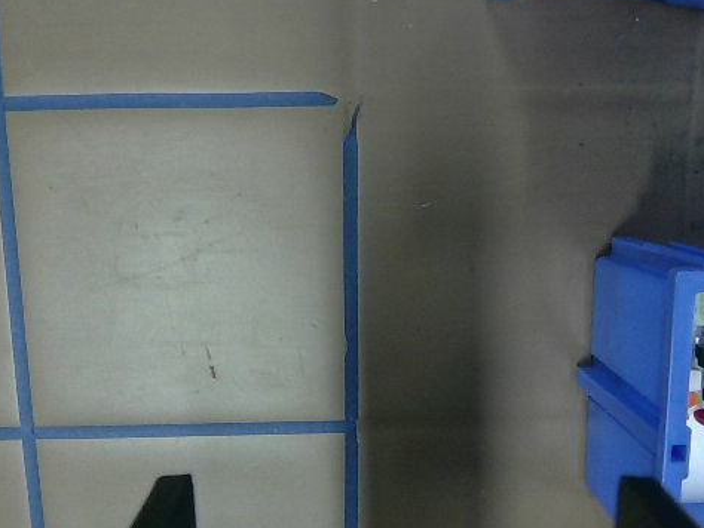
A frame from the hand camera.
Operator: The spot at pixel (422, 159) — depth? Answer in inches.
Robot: That's 18.8 inches.
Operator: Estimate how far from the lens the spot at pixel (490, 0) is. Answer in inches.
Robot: 18.2 inches.
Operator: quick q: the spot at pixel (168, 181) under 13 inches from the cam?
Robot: No
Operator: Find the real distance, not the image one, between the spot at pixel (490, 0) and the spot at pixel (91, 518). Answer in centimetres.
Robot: 47.1 centimetres or so.
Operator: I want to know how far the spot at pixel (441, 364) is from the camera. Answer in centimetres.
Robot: It's 50.2 centimetres away.
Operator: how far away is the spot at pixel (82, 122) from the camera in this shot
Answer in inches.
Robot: Looks like 18.3 inches.
